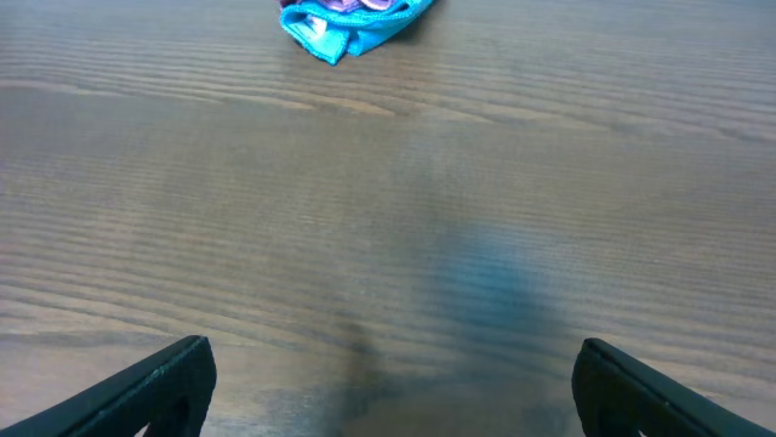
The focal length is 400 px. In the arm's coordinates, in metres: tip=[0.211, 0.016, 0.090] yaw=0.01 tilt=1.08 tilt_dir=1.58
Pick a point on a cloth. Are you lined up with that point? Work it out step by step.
Cloth: at (357, 30)
Spot straight below the gripper: (387, 426)
Offset right in the picture ≈ -0.028 m
Offset up in the picture ≈ 0.288 m
Picture right, in the arm's axes = (cos(yaw), sin(yaw)) = (cos(0.01), sin(0.01)) = (1.000, 0.010)
Picture up, in the arm's axes = (-sin(yaw), cos(yaw)) = (-0.010, 1.000)
Move = offset right · picture right + offset up · picture up = -0.028 · (1.000, 0.010) + 0.288 · (-0.010, 1.000) = (-0.031, 0.288) m
Goal = tip + move = (0.211, 0.016) + (-0.031, 0.288) = (0.180, 0.304) m
Length of the move = √((-0.031)² + 0.288²) = 0.290 m
Lined up (within 0.02 m)? 0.290 ≥ 0.02, so no
